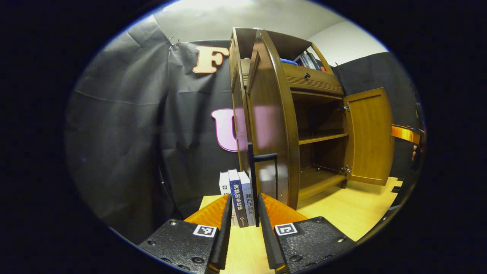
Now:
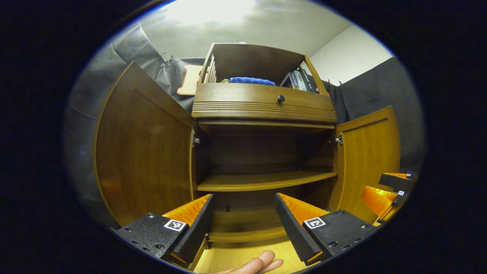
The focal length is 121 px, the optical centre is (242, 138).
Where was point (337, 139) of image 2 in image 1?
[345, 107]
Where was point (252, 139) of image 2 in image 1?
hidden
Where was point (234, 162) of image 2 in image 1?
hidden
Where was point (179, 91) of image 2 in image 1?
[194, 70]
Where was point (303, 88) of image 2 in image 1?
[313, 68]
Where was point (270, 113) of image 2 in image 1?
[301, 85]
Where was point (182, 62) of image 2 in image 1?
[191, 44]
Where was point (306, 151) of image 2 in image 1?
[317, 119]
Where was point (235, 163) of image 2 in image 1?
hidden
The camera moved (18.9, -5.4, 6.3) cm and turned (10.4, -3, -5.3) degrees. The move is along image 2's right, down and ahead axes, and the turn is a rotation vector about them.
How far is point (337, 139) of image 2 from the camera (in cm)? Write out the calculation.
Match in image 1: (345, 107)
Lens distortion: too large to triangulate
Estimated depth ≈ 37.1 cm
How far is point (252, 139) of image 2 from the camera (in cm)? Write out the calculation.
Match in image 1: hidden, so can't triangulate
Estimated depth ≈ 67.6 cm
